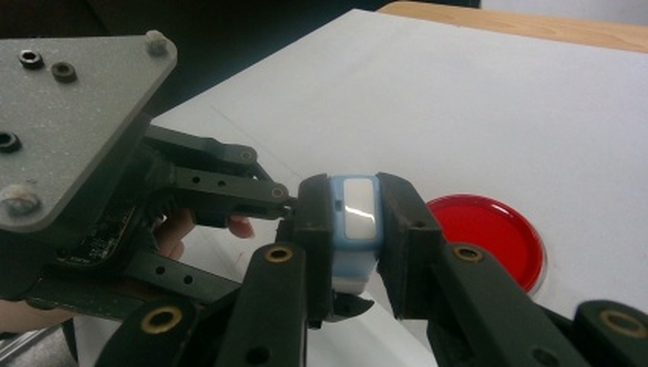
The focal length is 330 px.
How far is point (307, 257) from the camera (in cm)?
7.5
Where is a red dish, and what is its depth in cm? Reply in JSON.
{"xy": [488, 230], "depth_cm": 19.7}
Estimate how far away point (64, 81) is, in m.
0.080
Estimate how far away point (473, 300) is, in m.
0.057
